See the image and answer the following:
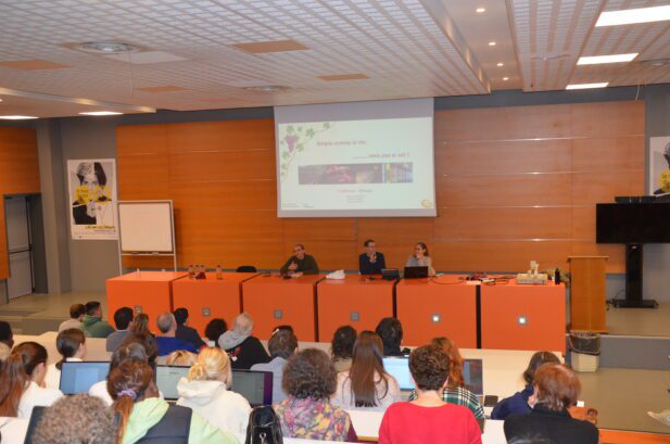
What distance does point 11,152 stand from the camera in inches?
450

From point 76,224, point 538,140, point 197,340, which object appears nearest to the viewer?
point 197,340

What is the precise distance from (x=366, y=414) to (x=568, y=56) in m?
4.37

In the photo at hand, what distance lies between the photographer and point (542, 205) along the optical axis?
10.1 meters

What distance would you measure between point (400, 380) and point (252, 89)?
4536 millimetres

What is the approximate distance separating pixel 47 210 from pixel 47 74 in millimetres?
6572

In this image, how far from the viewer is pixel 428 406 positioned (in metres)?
2.96

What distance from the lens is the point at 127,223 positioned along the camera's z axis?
11.5m

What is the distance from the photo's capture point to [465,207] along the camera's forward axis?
10442 millimetres

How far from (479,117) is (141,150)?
5934 mm

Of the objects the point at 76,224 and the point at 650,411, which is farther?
the point at 76,224

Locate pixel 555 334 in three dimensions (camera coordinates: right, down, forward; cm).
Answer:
(254, 130, 756)

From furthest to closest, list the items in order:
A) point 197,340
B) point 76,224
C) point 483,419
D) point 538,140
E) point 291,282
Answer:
point 76,224 > point 538,140 > point 291,282 > point 197,340 > point 483,419

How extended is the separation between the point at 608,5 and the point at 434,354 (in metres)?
2.84

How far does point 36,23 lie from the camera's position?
4.20m

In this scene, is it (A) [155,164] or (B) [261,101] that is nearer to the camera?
(B) [261,101]

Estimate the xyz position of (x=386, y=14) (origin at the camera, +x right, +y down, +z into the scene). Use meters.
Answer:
(0.34, -1.40, 4.41)

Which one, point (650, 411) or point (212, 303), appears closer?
point (650, 411)

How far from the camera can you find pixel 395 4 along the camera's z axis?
4.17 m

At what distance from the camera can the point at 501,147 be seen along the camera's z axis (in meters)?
10.2

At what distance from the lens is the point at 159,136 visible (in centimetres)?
1163

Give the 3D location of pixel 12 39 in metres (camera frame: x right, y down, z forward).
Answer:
(-2.31, -1.30, 4.66)

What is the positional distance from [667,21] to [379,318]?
458cm
